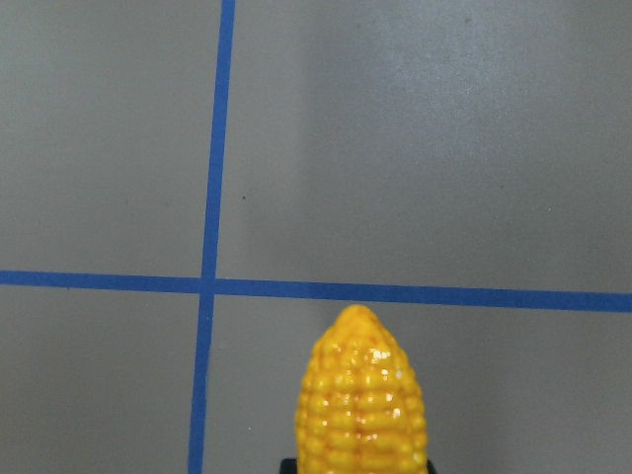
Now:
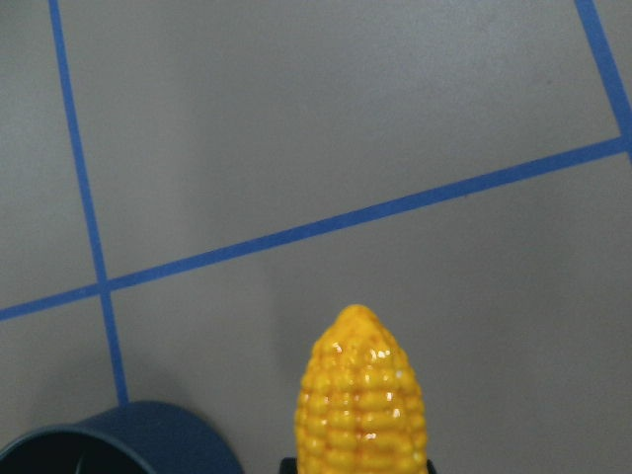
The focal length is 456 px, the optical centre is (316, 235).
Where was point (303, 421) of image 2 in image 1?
moved
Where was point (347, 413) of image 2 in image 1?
moved
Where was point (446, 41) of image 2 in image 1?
[100, 135]
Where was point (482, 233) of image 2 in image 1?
[70, 327]
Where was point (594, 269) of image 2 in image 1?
[142, 391]
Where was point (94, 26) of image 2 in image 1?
out of view
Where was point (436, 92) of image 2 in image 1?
[77, 180]
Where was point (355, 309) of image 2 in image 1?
moved
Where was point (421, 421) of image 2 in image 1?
moved
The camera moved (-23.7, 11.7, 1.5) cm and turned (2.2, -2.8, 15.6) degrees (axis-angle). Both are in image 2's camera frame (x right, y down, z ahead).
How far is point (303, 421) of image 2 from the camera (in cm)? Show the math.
In image 1: it moved, so can't triangulate
Depth by eye ≈ 14.1 cm
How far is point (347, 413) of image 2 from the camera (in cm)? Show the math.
In image 1: it moved, so can't triangulate
Depth by eye ≈ 13.4 cm
